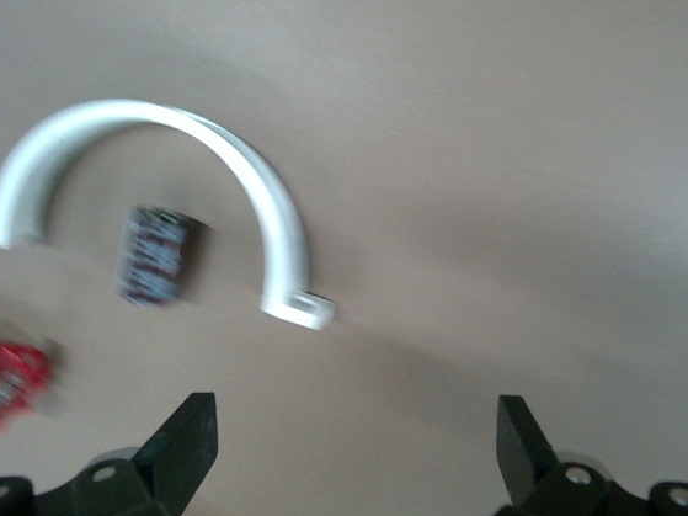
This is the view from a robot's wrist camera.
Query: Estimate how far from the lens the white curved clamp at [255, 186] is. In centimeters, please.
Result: Approx. 23.3cm.
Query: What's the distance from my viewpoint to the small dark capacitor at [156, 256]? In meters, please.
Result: Approx. 0.243m.
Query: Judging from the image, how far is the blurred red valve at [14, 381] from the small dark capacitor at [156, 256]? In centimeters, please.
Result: Approx. 12.2cm.
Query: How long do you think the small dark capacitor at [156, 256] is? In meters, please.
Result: Approx. 0.052m.
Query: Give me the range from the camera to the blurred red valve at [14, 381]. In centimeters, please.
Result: Approx. 27.0cm.
